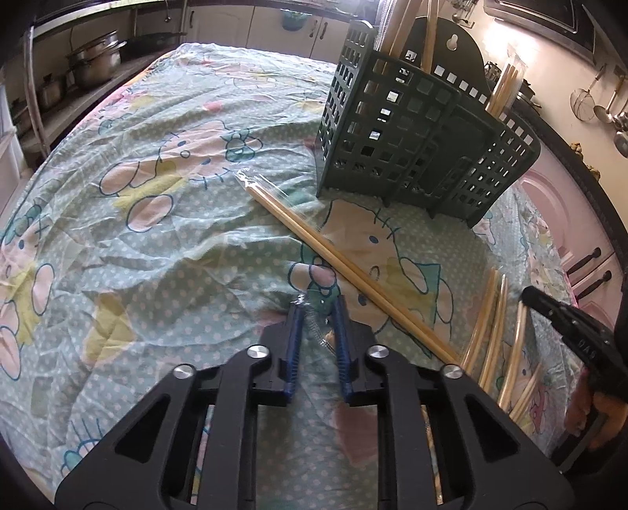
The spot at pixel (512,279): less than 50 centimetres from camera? Yep.
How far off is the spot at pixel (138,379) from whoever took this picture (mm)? Around 76 millimetres.
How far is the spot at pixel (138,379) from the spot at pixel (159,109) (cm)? 24.5 centimetres
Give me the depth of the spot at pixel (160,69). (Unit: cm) Maybe 25.1 centimetres.
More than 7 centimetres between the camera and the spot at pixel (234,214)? Yep.
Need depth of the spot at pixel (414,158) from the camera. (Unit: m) 0.149 metres.
